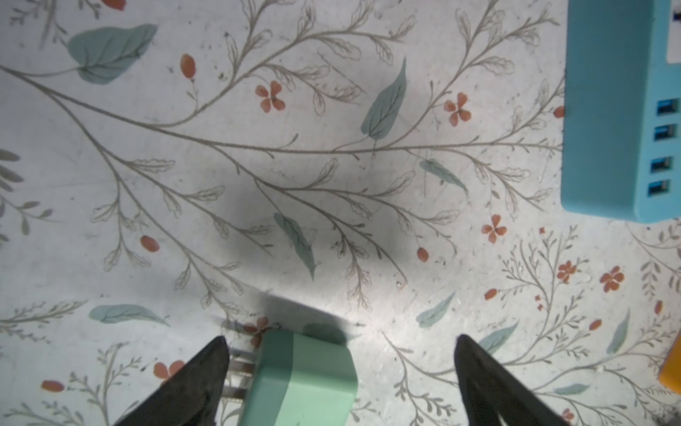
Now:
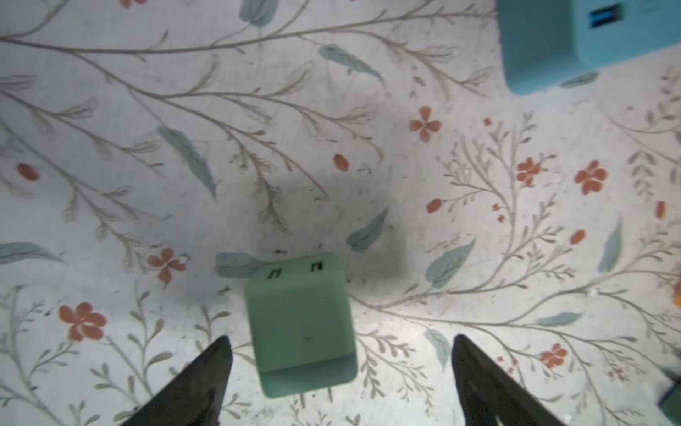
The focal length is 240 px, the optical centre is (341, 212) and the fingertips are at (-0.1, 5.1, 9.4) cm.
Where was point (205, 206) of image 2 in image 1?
[302, 283]
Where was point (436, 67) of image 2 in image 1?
[510, 185]
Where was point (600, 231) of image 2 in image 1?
[612, 321]
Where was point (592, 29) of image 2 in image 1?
[648, 197]
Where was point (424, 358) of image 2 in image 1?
[462, 417]
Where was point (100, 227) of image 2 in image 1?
[206, 295]
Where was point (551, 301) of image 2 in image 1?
[568, 374]
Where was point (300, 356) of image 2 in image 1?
out of view
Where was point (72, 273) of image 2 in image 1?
[173, 334]
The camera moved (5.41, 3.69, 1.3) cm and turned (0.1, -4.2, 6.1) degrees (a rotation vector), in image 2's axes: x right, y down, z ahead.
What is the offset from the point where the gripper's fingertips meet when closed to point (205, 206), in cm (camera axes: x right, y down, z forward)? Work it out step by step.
Match in image 1: (302, 283)
Lens distortion: small
With the camera's turn undone = (302, 283) rotated by (-0.1, 4.2, -6.1) degrees = (328, 286)
Shift in x = 328 − 205 = 123 px
Pixels from centre = 328 − 341 = -13 px
Depth = (focal length × move right − pixels from centre × move ahead) ÷ shift = (240 × 5.41 − (-13) × 1.3) ÷ 123 = (1298.4 − (-16.9)) ÷ 123 = 1315.3 ÷ 123 = 10.7 cm
Right of the camera = (x − centre x) × depth ÷ focal length = (205 − 341) × 10.7 ÷ 240 = -6.1 cm
Down from the camera = (y − centre y) × depth ÷ focal length = (206 − 212) × 10.7 ÷ 240 = -0.3 cm
From the fingertips = (right, down, depth) − fingertips = (-6.1, -0.3, 10.7) − (-0.1, 5.1, 9.4) = (-6.0, -5.4, 1.3) cm
Between the fingers? no
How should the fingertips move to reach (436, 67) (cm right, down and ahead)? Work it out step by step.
Match in image 1: (510, 185)
Lens distortion: small
With the camera's turn undone = (510, 185) rotated by (-0.1, 4.2, -6.1) degrees = (534, 164)
Shift in x = 534 − 436 = 98 px
Pixels from centre = 534 − 341 = 193 px
Depth = (focal length × move right − pixels from centre × move ahead) ÷ shift = (240 × 5.41 − 193 × 1.3) ÷ 98 = (1298.4 − 250.9) ÷ 98 = 1047.5 ÷ 98 = 10.7 cm
Right of the camera ≈ 4.3 cm
Down from the camera ≈ -6.1 cm
From the fingertips = (right, down, depth) − fingertips = (4.3, -6.1, 10.7) − (-0.1, 5.1, 9.4) = (4.4, -11.2, 1.3) cm
Between the fingers? no
